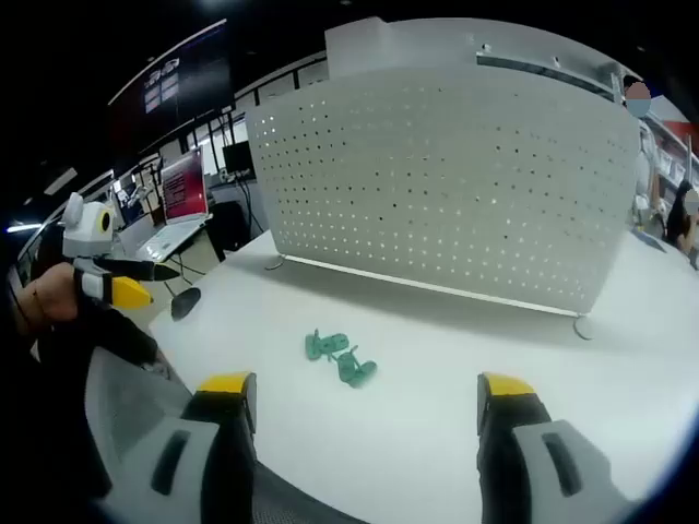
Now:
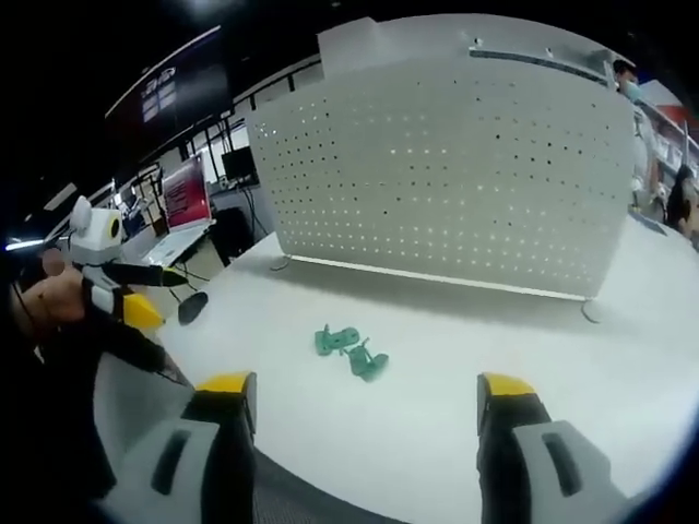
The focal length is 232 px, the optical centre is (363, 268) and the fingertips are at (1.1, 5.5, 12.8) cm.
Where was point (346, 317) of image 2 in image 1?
[336, 322]
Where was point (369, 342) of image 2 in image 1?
[357, 350]
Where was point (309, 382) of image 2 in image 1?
[300, 386]
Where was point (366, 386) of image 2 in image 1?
[355, 393]
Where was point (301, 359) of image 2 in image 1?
[293, 362]
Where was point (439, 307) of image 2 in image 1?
[430, 316]
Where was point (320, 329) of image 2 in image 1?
[310, 333]
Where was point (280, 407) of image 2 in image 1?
[270, 410]
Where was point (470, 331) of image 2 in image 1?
[459, 342]
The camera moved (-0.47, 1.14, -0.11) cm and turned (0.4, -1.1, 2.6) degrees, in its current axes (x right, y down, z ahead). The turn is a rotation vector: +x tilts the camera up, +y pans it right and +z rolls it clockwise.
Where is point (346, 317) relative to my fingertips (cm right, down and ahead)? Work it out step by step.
Same point in image 1: (336, 322)
Lens distortion: small
Corrected for the turn = (336, 322) rotated by (-0.4, 1.1, -2.6) degrees = (343, 325)
Shift in y = 325 - 317 = 8 px, too small to triangulate
Depth by eye: about 37.2 cm
Right of the camera = (x - centre x) * depth / focal length = (346 - 363) * 37.2 / 232 = -2.7 cm
Down from the camera = (y - centre y) * depth / focal length = (317 - 268) * 37.2 / 232 = 7.9 cm
From the fingertips = (right, down, depth) - fingertips = (-2.7, 7.9, 37.2) - (1.1, 5.5, 12.8) = (-3.8, 2.4, 24.4) cm
Is that point where the fingertips would close? no
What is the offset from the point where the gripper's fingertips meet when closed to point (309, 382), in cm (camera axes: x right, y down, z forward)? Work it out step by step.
Same point in image 1: (300, 386)
Lens distortion: too large to triangulate
Depth by eye: about 27.7 cm
Right of the camera: about -7.2 cm
Down from the camera: about 15.3 cm
From the fingertips = (right, down, depth) - fingertips = (-7.2, 15.3, 27.7) - (1.1, 5.5, 12.8) = (-8.3, 9.8, 14.9) cm
Is that point where the fingertips would close? no
